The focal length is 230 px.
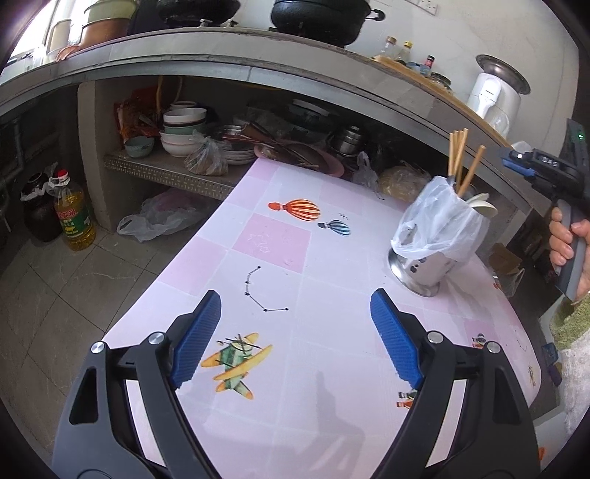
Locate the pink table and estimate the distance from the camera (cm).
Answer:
(287, 239), 33.6 cm

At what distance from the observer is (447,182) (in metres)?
0.266

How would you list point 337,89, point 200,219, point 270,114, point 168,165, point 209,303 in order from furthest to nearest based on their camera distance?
point 200,219, point 270,114, point 168,165, point 337,89, point 209,303

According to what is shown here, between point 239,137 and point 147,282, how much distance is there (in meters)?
0.599

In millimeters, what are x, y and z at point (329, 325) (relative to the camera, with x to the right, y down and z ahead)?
(37, 104, 241)

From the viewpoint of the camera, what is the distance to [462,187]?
0.801ft

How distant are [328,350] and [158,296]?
0.597 feet

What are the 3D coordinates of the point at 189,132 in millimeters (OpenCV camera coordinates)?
(-332, -314, 594)

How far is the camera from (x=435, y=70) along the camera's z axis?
654 mm

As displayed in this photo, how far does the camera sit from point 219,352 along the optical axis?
0.168 m

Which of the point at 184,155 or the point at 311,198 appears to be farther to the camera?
the point at 184,155

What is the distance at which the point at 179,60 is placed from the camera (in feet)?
1.083

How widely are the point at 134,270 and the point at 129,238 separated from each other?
17.9 centimetres

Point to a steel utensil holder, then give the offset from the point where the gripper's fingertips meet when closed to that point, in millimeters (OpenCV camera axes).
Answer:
[424,265], offset (198, 13, 179)

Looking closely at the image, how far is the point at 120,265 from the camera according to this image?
26.85 inches

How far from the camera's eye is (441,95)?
0.322 metres

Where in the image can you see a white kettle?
[494, 99]

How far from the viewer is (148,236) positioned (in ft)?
2.610

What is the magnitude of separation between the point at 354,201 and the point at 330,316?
0.301 m

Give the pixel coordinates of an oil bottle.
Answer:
[74,217]

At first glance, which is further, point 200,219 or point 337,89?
point 200,219

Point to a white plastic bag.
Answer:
(439, 221)
